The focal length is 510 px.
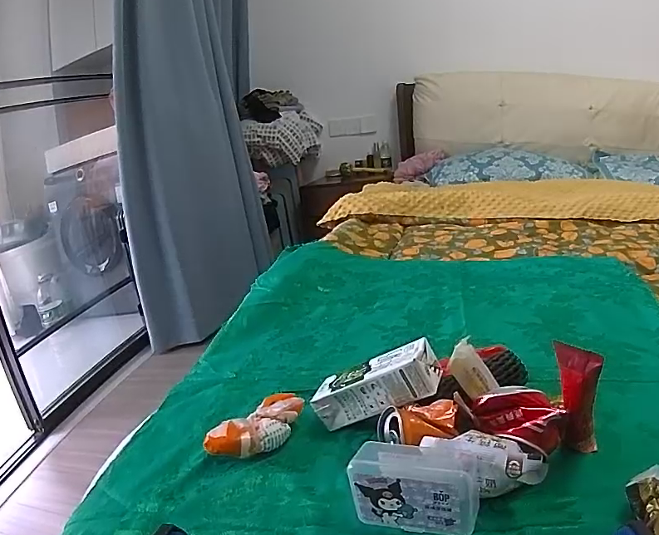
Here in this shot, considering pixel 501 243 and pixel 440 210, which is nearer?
pixel 501 243

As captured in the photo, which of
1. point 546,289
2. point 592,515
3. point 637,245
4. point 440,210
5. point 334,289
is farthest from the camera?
point 440,210

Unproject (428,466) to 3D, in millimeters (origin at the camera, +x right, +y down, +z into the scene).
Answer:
(66, 134, 322)

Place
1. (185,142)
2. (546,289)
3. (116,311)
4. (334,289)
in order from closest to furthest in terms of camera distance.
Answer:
1. (546,289)
2. (334,289)
3. (185,142)
4. (116,311)

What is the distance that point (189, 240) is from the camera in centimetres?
195.1

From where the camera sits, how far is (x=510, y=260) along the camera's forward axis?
0.944 metres

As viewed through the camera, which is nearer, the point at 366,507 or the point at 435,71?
the point at 366,507

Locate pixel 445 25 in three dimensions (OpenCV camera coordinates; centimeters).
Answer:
(54.0, -130.2, 242.0)

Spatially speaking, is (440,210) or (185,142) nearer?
(440,210)

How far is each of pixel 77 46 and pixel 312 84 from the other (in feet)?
4.610

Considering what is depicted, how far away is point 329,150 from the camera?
2797mm

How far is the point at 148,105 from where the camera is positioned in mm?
1773

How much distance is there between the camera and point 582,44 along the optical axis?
2219 mm

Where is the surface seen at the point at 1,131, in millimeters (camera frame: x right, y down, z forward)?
(-1915, -913, 2472)

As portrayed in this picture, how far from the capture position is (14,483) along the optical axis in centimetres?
129.8

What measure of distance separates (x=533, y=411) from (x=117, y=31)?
1904 mm

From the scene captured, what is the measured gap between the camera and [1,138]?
2495 mm

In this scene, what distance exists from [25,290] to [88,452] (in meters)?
1.672

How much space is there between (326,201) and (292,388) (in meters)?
2.045

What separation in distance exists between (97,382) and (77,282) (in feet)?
2.929

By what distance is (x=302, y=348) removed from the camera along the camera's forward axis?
2.226 feet

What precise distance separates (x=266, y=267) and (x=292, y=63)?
4.051 ft

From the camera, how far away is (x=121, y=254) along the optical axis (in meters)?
2.382
